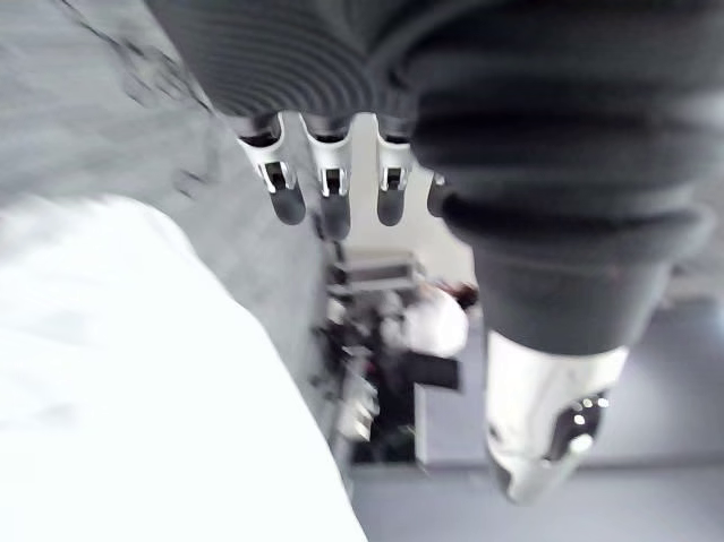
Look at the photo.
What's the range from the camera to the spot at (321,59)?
~7 centimetres
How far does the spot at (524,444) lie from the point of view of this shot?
~8 centimetres
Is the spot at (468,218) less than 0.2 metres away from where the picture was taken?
yes
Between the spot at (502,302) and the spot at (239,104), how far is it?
~8 centimetres
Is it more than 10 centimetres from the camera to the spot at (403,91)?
no
